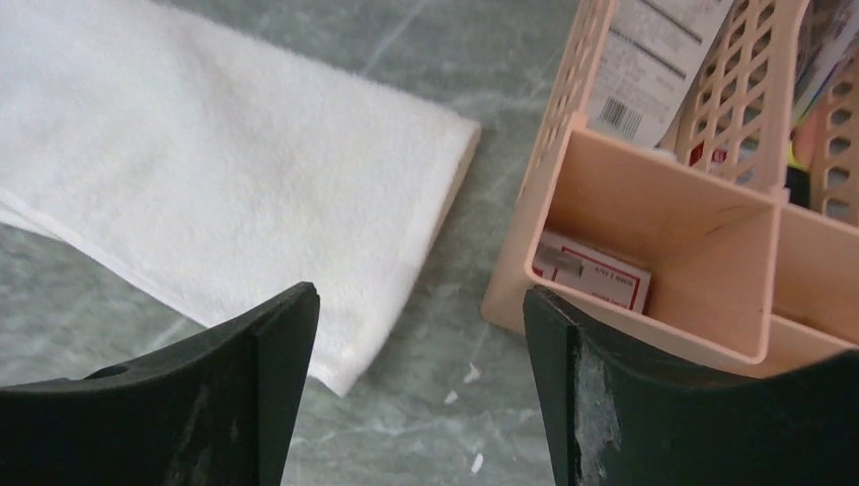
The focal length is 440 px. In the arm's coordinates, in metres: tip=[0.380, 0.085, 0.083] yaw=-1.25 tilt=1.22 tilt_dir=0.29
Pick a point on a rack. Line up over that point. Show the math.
Rack: pixel (659, 254)
Where the gripper would land: (413, 330)
Gap right in the picture ~ 0.121 m
Gap up in the picture ~ 0.035 m
Picture right, in the arm's axes = (cos(yaw), sin(yaw)) = (cos(-1.25), sin(-1.25)) = (0.315, -0.949)
Picture up, in the arm's axes = (-sin(yaw), cos(yaw)) = (0.949, 0.315)
Move = gap right * picture right + gap up * picture up = 0.121 * (0.315, -0.949) + 0.035 * (0.949, 0.315) = (0.071, -0.104) m
Target = tip + move = (0.380, 0.085) + (0.071, -0.104) = (0.451, -0.019) m
Length of the move = sqrt(0.071**2 + (-0.104)**2) = 0.126 m
Lined up to begin with (within 0.02 m)? 0.126 >= 0.02, so no
